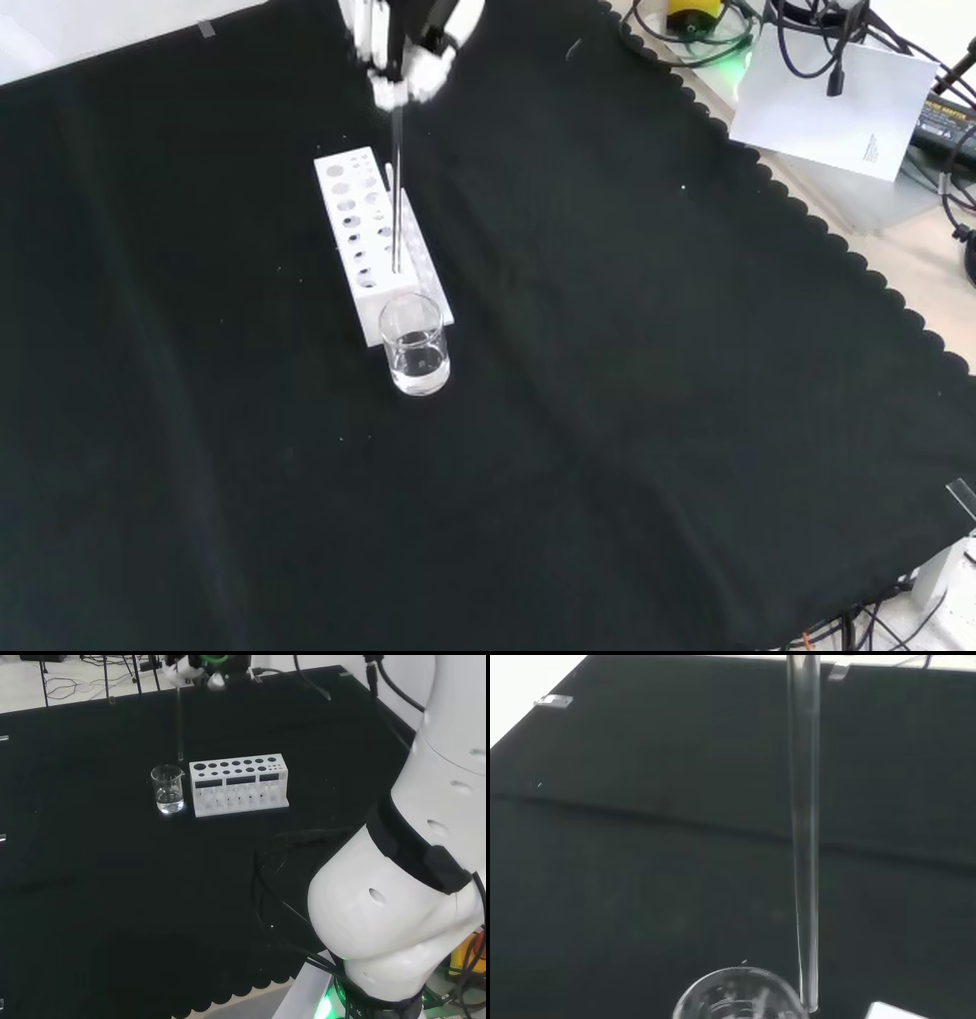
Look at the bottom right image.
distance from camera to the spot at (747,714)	749 mm.
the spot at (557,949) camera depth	503 mm.
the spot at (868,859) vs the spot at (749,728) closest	The spot at (868,859).
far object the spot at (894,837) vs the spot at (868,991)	The spot at (894,837).
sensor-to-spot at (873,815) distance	598 mm.
